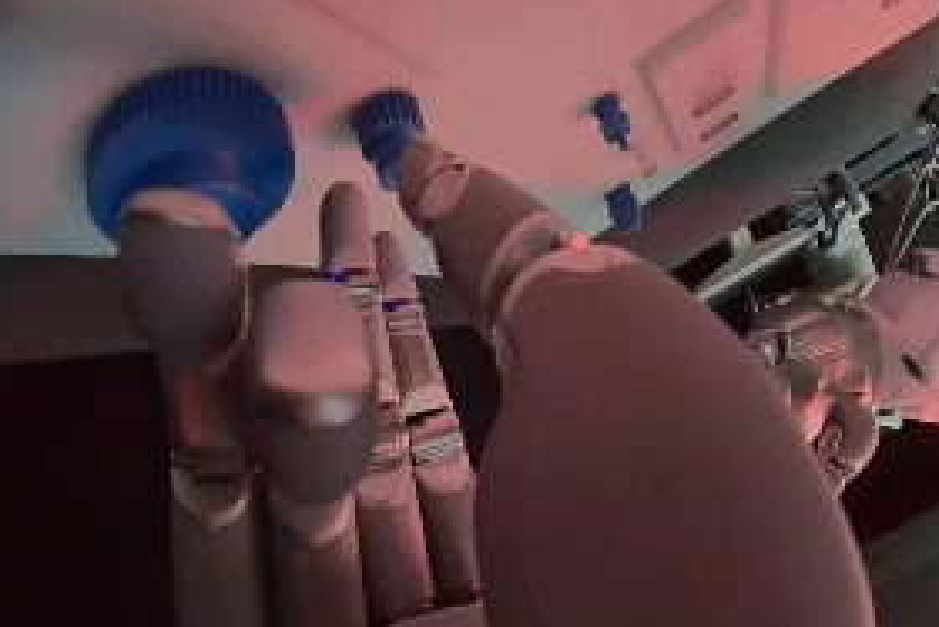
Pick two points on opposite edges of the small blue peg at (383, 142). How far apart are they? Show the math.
True span ≈ 2.0 cm
Opposite edges: (362, 153), (422, 123)
Apparent span = √((422 − 362)² + (153 − 123)²) = 67 px
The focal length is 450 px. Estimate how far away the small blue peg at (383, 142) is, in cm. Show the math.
Depth = focal length × true span ÷ apparent span = 450 × 2.0 ÷ 67 = 13.4 cm
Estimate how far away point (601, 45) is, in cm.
15.5
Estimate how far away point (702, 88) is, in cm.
19.5
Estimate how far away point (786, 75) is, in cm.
21.4
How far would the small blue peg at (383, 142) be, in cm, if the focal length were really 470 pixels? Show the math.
Depth = focal length × true span ÷ apparent span = 470 × 2.0 ÷ 67 = 14.0 cm
